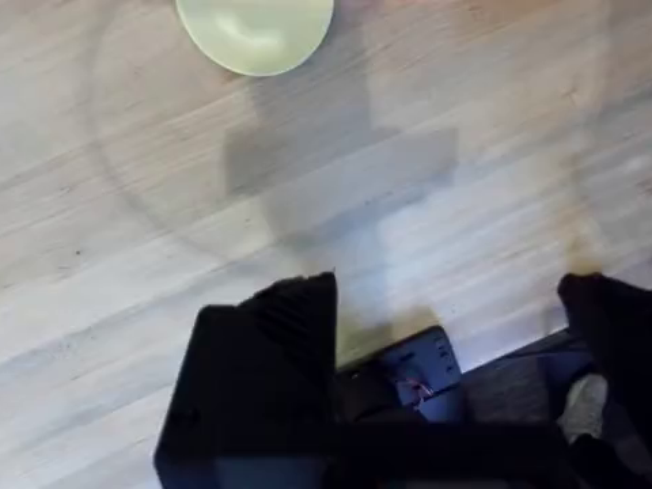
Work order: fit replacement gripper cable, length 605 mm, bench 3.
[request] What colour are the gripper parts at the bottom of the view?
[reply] The gripper parts are black.
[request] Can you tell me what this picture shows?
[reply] A camera looks down past the dark jaws of a gripper at a pale wooden surface with a round, light yellow-green dish near the top edge.
[request] From the camera, how far is the cream plate at 256,31? Measure in centimeters. Reply in plain English.
[reply] Estimated at 37.9 cm.
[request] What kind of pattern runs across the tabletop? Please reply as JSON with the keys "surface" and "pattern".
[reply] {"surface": "tabletop", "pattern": "wood grain in diagonal streaks"}
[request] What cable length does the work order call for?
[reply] 605 mm
[request] In this picture, how far from the camera is the point at 253,290? Measure in centimeters. Reply in plain English.
[reply] 45.7 cm, roughly.
[request] What depth does the camera see the point at 152,295 at? Measure in centimeters. Reply in plain English.
[reply] Depth: 44.7 cm.
